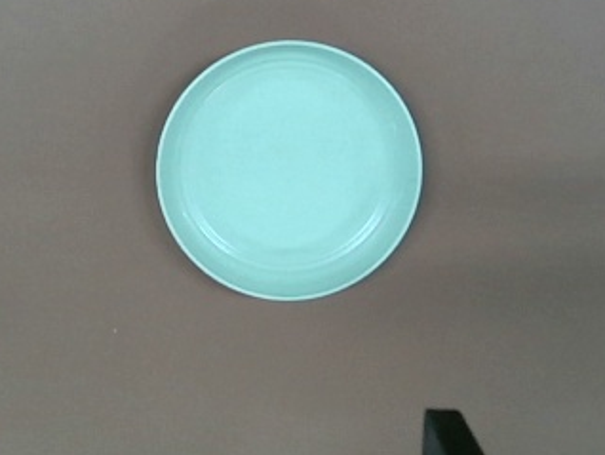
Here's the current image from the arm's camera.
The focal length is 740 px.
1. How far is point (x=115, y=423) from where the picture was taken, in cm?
Roughly 62.4 cm.
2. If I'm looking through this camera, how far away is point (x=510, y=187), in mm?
Roughly 588 mm.
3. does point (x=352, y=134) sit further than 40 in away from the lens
No.
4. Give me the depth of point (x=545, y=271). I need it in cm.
Roughly 60.9 cm.
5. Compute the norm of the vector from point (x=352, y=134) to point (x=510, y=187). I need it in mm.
Roughly 134 mm.
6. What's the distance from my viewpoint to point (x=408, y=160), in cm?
Roughly 55.8 cm.
